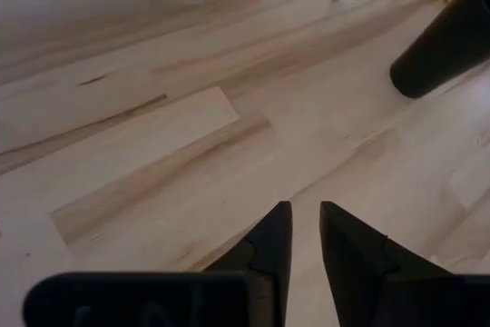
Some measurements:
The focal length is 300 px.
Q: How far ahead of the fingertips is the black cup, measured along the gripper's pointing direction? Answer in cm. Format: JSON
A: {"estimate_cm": 20.1}
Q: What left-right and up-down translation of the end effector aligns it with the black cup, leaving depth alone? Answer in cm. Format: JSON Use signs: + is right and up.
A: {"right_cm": 17.4, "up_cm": 8.5}
